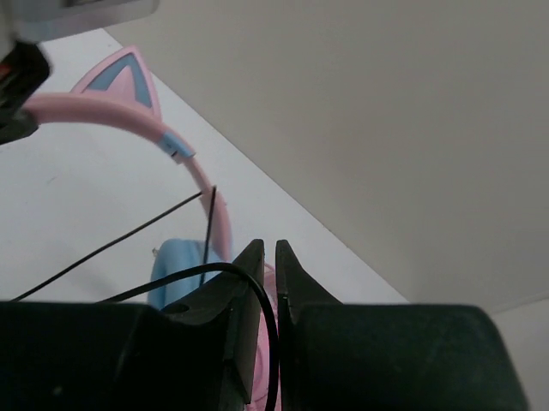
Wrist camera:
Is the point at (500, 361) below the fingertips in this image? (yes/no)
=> Yes.
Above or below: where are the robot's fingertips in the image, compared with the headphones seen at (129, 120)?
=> The robot's fingertips appear below the headphones seen at (129, 120) in the image.
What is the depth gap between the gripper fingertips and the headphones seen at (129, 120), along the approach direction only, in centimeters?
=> Close to 9.1 cm.
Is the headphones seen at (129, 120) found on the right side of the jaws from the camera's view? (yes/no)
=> No
